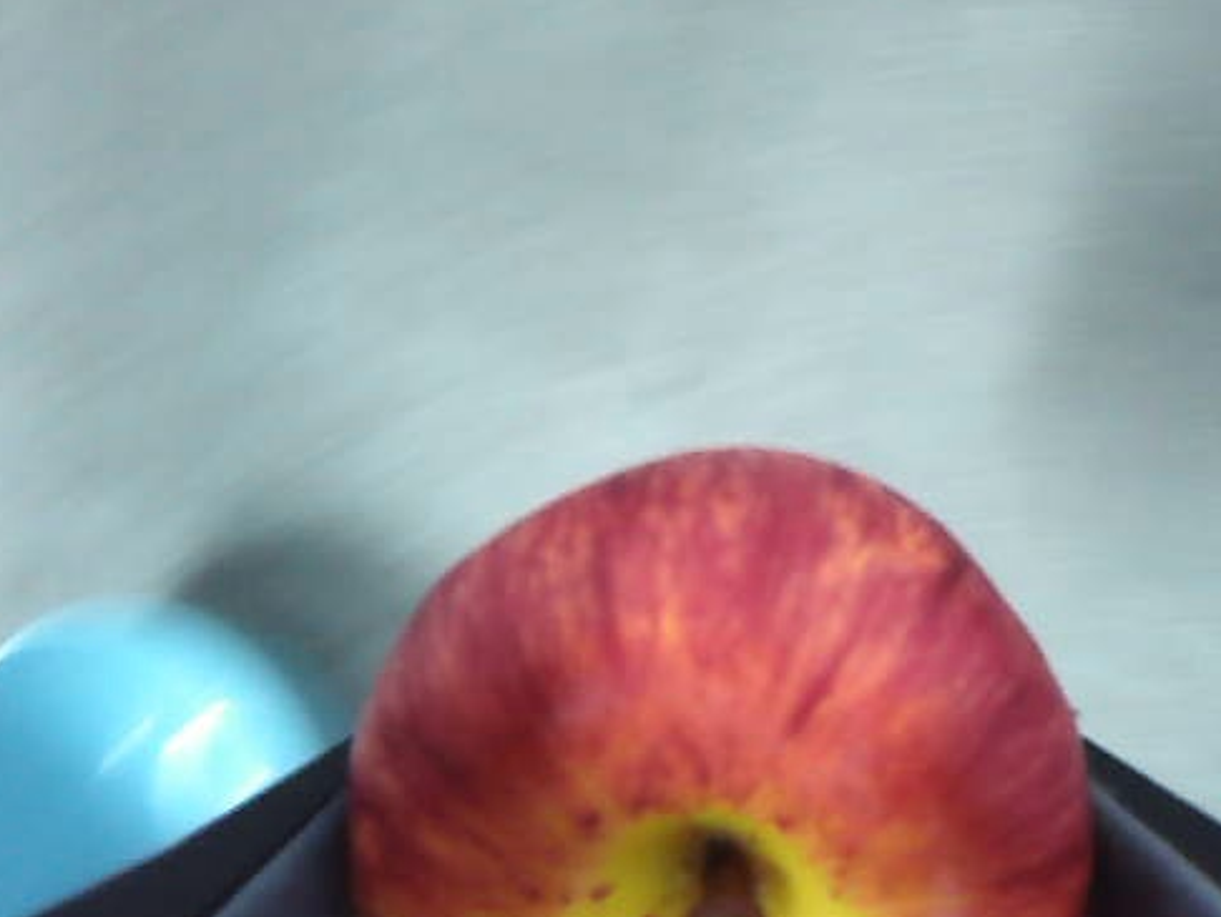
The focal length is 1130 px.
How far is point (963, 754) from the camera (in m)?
0.09
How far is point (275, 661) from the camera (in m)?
0.35
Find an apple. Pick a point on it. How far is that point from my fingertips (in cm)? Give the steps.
Where the fingertips would meet: at (725, 747), depth: about 13.4 cm
Apple: at (719, 759), depth: about 8.7 cm
Ahead = object depth - fingertip depth = 8.7 - 13.4 = -4.7 cm
Right of the fingertips: about 0.0 cm
Down from the fingertips: about -0.8 cm
Total distance = sqrt(ahead^2 + right^2 + down^2) = sqrt((-4.7)^2 + 0.0^2 + (-0.8)^2) = 4.8 cm
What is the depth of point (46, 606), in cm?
36.8
